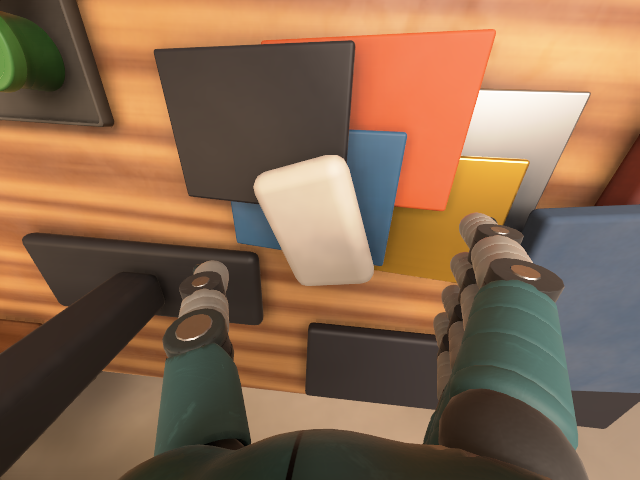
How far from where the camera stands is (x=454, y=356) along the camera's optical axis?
3.99 inches

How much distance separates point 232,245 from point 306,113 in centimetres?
16.7

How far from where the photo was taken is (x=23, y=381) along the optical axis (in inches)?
6.18

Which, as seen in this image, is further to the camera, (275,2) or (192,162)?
(192,162)

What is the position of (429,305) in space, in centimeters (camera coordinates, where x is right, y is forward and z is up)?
(13.6, 28.8, -8.2)

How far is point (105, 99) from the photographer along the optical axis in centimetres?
20.5

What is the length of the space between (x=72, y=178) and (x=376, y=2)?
33.1 centimetres

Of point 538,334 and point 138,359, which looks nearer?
point 538,334

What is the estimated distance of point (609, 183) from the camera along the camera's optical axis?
0.672 ft

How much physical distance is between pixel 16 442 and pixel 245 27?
1.081 feet

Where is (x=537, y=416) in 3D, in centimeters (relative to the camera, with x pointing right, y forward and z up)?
(3.4, 3.6, -2.7)

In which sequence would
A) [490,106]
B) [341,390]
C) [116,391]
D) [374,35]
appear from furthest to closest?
[116,391] → [341,390] → [490,106] → [374,35]

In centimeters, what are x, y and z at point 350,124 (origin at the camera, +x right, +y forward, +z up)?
(2.4, 18.4, 9.2)

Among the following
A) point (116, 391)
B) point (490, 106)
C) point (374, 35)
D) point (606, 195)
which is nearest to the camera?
point (374, 35)

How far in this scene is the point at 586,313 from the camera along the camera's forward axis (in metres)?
0.21

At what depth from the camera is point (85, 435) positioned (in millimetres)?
771

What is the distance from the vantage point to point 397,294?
284 mm

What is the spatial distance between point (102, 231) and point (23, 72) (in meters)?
0.16

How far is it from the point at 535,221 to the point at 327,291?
0.21 m

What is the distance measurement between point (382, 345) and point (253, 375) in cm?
22.6

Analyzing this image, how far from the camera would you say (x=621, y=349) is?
0.23 meters

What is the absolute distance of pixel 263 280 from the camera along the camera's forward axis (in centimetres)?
29.0

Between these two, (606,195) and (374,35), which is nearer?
(374,35)
